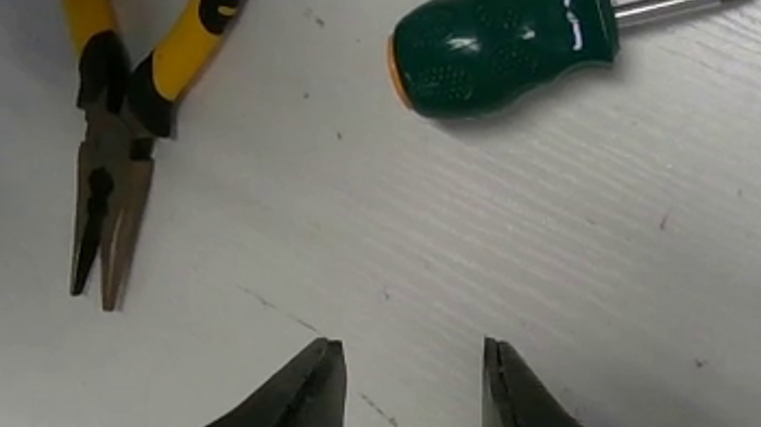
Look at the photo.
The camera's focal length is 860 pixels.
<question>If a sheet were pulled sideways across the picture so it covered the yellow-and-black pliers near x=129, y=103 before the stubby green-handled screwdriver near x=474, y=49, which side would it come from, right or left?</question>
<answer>left</answer>
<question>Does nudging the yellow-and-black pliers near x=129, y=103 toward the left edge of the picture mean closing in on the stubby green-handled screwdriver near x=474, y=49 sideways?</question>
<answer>no</answer>
